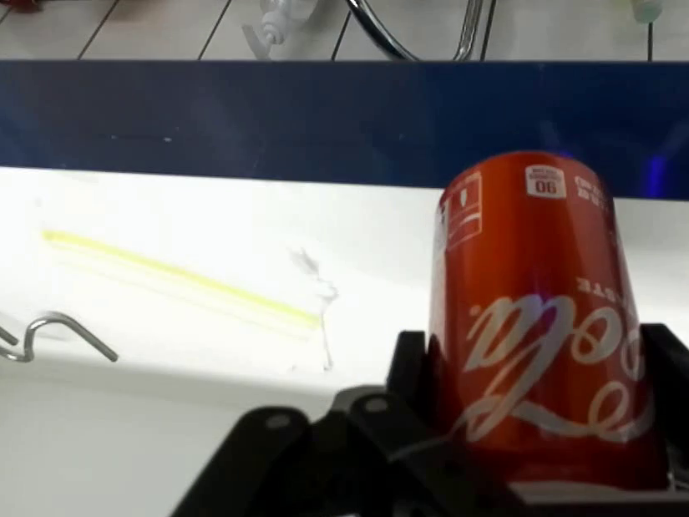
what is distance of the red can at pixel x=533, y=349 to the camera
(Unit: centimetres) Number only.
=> 13.4
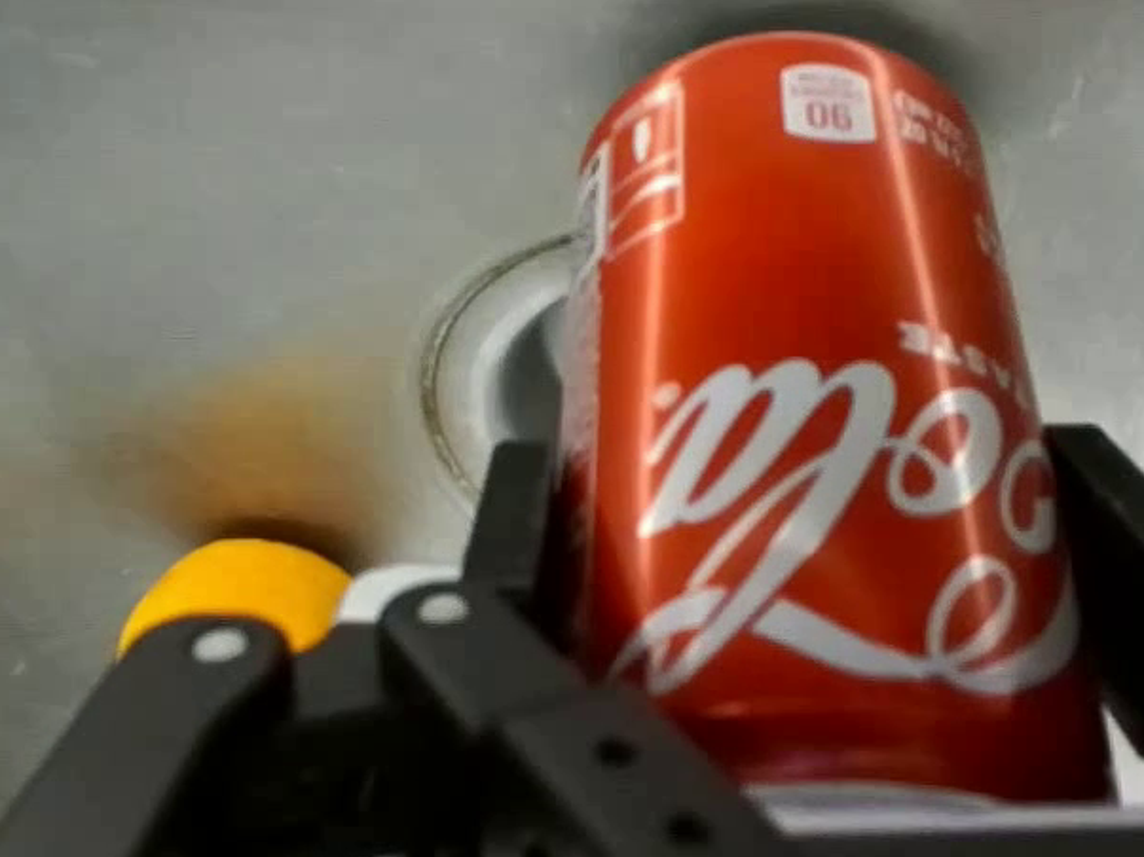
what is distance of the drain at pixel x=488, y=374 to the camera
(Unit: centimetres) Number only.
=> 26.6
